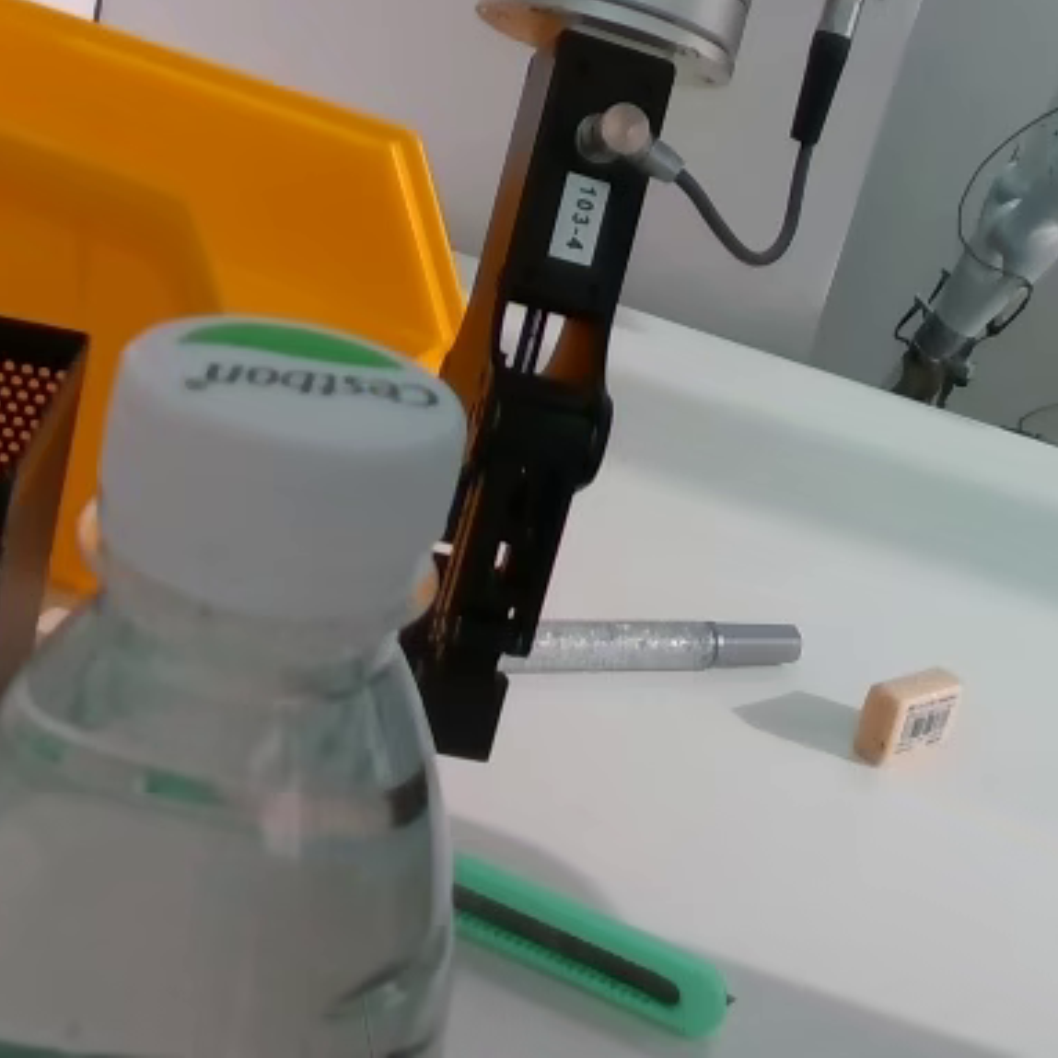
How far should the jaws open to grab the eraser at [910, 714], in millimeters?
about 32 mm
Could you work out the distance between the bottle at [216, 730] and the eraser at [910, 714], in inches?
about 13.6 in
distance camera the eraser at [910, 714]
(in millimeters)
about 478 mm
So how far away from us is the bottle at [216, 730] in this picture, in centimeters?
about 15.3 cm
